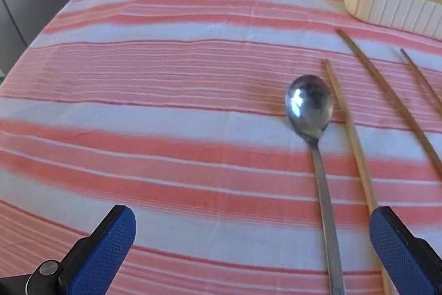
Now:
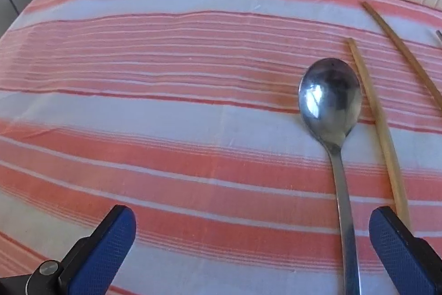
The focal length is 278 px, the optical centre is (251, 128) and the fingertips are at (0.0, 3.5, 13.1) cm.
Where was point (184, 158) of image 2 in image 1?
[201, 150]
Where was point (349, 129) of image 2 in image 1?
[324, 127]
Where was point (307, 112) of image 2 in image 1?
[291, 114]
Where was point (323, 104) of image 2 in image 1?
[303, 108]
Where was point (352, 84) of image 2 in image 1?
[326, 94]
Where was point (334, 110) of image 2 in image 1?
[312, 112]
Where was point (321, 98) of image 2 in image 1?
[302, 104]
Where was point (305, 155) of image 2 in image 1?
[291, 146]
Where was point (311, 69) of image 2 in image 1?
[294, 84]
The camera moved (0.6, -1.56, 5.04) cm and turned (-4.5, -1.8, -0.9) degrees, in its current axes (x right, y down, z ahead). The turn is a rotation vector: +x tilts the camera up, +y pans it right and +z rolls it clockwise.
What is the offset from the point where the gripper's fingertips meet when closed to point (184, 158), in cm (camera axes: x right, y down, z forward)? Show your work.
Match in image 1: (201, 150)
Lens distortion: small
With the camera's turn undone = (201, 150) rotated by (4.5, 1.8, 0.9) degrees = (210, 127)
Shift in y = 127 - 158 = -31 px
Pixels from centre = 127 - 128 = -1 px
Depth = (focal length * move down - pixels from centre * move ahead) / shift = (278 * (-1.56) - (-1) * 5.04) / (-31) = (-433.68 - (-5.04)) / (-31) = -428.64 / (-31) = 13.8 cm
Right of the camera = (x - centre x) * depth / focal length = (184 - 251) * 13.8 / 278 = -3.3 cm
Down from the camera = (y - centre y) * depth / focal length = (158 - 128) * 13.8 / 278 = 1.5 cm
From the fingertips = (right, down, depth) - fingertips = (-3.3, 1.5, 13.8) - (0.0, 3.5, 13.1) = (-3.3, -2.0, 0.7) cm
Between the fingers? maybe
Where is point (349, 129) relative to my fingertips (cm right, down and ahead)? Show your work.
Match in image 1: (324, 127)
Lens distortion: small
With the camera's turn undone = (324, 127) rotated by (4.5, 1.8, 0.9) degrees = (334, 106)
Shift in y = 106 - 129 = -23 px
Pixels from centre = 106 - 128 = -22 px
Depth = (focal length * move down - pixels from centre * move ahead) / shift = (278 * (-1.56) - (-22) * 5.04) / (-23) = (-433.68 - (-110.88)) / (-23) = -322.8 / (-23) = 14.0 cm
Right of the camera ≈ 5.2 cm
Down from the camera ≈ 0.1 cm
From the fingertips = (right, down, depth) - fingertips = (5.2, 0.1, 14.0) - (0.0, 3.5, 13.1) = (5.2, -3.4, 0.9) cm
Between the fingers? no
